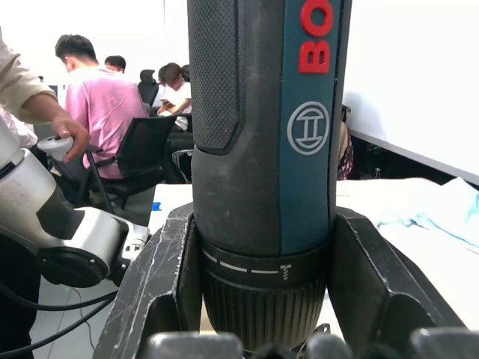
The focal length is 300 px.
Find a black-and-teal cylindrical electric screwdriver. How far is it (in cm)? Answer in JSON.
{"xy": [268, 57], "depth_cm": 5.7}
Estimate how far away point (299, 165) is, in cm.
6.4
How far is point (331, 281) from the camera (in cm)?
8.2
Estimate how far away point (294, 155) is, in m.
0.063
